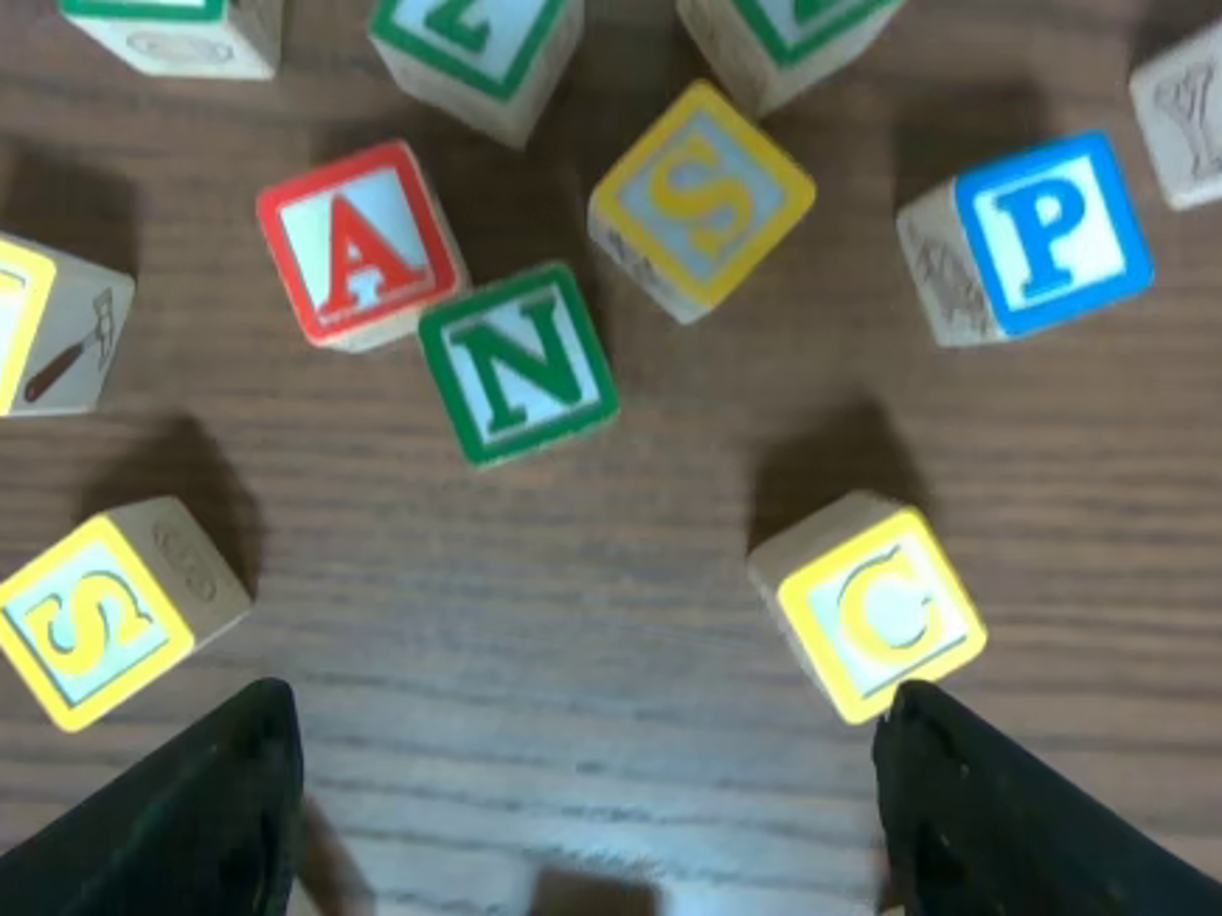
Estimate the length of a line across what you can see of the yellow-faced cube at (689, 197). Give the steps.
True span ~ 3.0 cm
Edge pixels: (633, 146), (757, 260)
Span in pixels = sqrt((757 - 633)**2 + (260 - 146)**2) = 168 px
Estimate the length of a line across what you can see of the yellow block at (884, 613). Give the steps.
True span ~ 3.0 cm
Edge pixels: (807, 659), (953, 574)
Span in pixels = sqrt((953 - 807)**2 + (659 - 574)**2) = 169 px
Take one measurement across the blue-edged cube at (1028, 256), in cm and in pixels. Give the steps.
True span ~ 3.1 cm
Edge pixels: (996, 165), (1053, 327)
Span in pixels = sqrt((1053 - 996)**2 + (327 - 165)**2) = 172 px
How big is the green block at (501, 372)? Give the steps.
True span ~ 3.0 cm
Edge pixels: (441, 397), (598, 334)
Span in pixels = sqrt((598 - 441)**2 + (397 - 334)**2) = 169 px
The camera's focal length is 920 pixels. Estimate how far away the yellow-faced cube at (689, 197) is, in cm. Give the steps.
Depth = focal length * true span / span in pixels = 920 * 3.0 / 168 = 16.4 cm
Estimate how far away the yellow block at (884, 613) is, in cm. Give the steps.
Depth = focal length * true span / span in pixels = 920 * 3.0 / 169 = 16.3 cm
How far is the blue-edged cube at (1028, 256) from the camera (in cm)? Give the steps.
Depth = focal length * true span / span in pixels = 920 * 3.1 / 172 = 16.6 cm
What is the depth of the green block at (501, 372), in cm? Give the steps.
Depth = focal length * true span / span in pixels = 920 * 3.0 / 169 = 16.3 cm
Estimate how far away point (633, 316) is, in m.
0.19
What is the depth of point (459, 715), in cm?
19.5
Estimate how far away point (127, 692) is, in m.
0.16
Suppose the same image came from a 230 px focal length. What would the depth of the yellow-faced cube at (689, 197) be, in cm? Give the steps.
Depth = focal length * true span / span in pixels = 230 * 3.0 / 168 = 4.1 cm
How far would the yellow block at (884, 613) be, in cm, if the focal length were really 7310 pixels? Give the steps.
Depth = focal length * true span / span in pixels = 7310 * 3.0 / 169 = 129.8 cm
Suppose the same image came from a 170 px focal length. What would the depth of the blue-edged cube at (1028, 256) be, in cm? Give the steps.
Depth = focal length * true span / span in pixels = 170 * 3.1 / 172 = 3.1 cm
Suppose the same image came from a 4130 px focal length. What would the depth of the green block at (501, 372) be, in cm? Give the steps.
Depth = focal length * true span / span in pixels = 4130 * 3.0 / 169 = 73.3 cm
